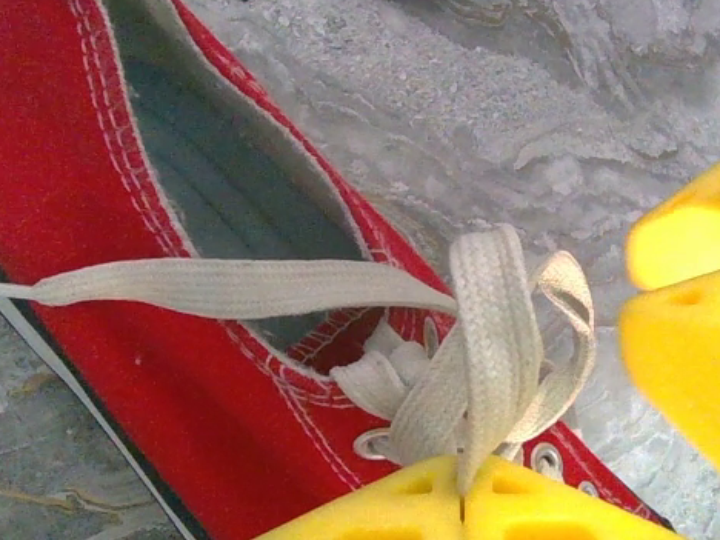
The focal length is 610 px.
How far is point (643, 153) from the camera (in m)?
0.294
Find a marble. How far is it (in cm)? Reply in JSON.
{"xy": [640, 33], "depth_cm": 33.9}
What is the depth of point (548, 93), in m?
0.270
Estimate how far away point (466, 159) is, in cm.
22.7
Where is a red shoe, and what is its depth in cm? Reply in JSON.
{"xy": [113, 136], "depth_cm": 10.8}
